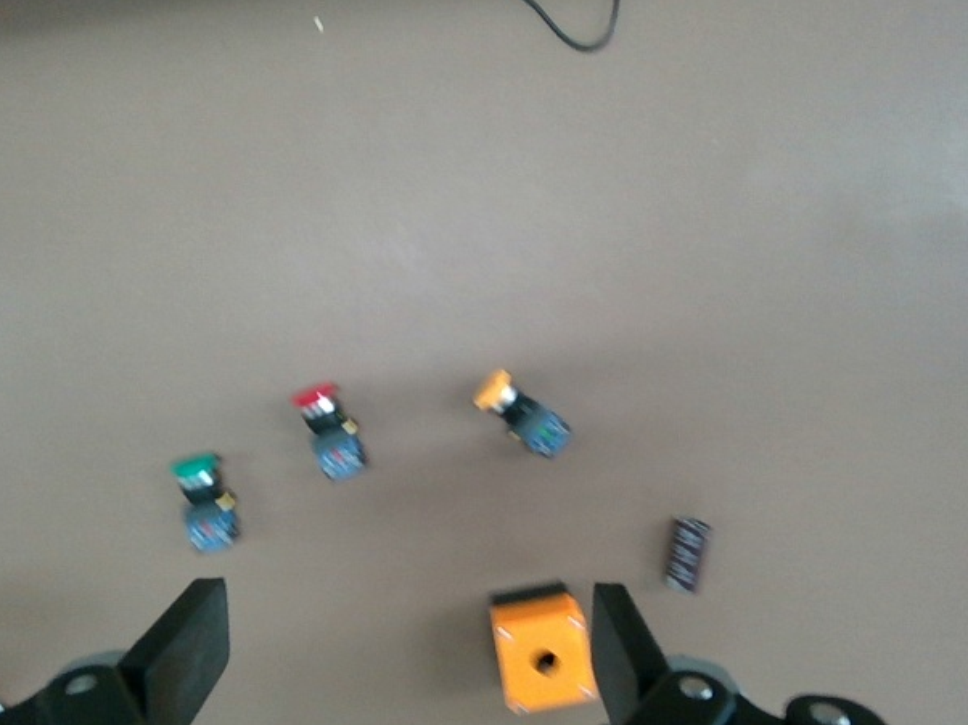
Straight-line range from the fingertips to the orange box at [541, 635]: 40 cm.
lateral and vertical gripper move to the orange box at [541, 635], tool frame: Right by 8 cm / down by 20 cm.
